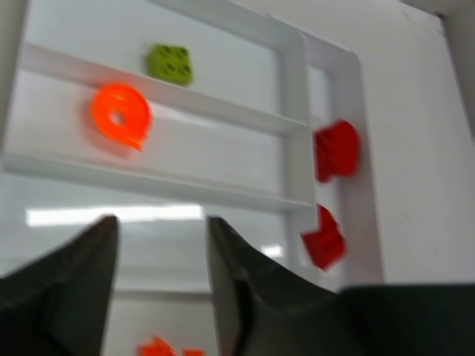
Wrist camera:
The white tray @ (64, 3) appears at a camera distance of 309 mm.
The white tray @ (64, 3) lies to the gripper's left.
